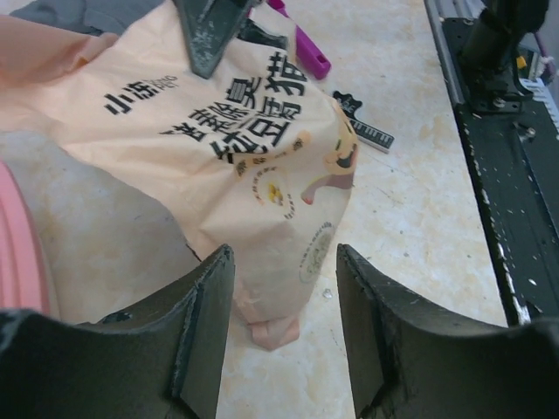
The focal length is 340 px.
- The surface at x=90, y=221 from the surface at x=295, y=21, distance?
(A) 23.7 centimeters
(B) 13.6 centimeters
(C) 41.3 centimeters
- (C) 41.3 centimeters
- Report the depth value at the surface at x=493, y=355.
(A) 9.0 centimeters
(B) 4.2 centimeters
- (B) 4.2 centimeters
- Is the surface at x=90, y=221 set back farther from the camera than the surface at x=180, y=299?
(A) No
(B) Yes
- (B) Yes
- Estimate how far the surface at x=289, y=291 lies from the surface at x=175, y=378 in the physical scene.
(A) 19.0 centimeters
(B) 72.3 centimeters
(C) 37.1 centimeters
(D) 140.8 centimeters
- (A) 19.0 centimeters
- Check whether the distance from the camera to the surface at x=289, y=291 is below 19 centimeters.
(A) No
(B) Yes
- (A) No
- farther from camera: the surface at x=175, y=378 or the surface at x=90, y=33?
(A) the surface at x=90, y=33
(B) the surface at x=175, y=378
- (A) the surface at x=90, y=33
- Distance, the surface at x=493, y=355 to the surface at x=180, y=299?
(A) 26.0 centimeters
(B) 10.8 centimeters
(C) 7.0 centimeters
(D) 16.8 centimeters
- (C) 7.0 centimeters
